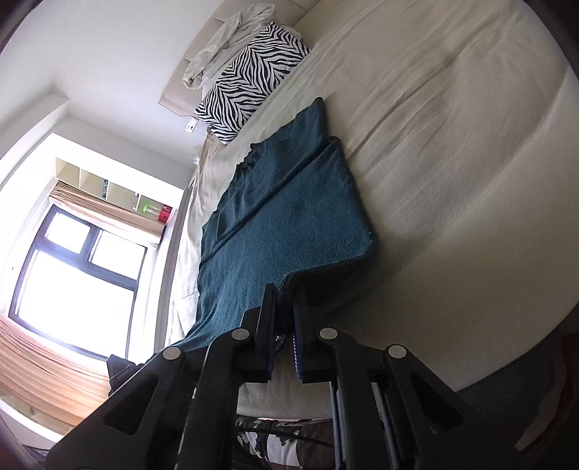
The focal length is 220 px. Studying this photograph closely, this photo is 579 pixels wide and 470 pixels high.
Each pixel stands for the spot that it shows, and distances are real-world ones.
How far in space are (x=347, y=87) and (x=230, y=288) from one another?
0.461 meters

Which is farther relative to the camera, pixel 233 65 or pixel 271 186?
pixel 233 65

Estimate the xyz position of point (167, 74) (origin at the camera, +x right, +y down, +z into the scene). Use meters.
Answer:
(-1.126, -1.561, 1.553)

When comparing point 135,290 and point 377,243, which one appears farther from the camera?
point 135,290

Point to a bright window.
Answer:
(72, 260)

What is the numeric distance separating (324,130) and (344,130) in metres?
0.045

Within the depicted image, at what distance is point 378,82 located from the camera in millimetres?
284

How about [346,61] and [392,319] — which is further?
[346,61]

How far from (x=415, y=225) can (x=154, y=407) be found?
0.770ft

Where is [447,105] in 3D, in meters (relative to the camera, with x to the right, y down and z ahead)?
(0.192, -0.151, 0.177)

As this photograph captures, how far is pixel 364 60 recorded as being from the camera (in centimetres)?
32.9

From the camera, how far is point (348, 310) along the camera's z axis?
225mm

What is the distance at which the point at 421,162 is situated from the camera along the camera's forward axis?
20.0 cm

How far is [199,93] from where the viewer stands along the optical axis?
167.2 centimetres

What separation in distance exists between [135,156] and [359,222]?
2.673 meters

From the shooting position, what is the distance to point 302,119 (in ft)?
1.419

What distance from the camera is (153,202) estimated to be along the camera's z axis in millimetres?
2523

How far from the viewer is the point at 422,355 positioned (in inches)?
5.71
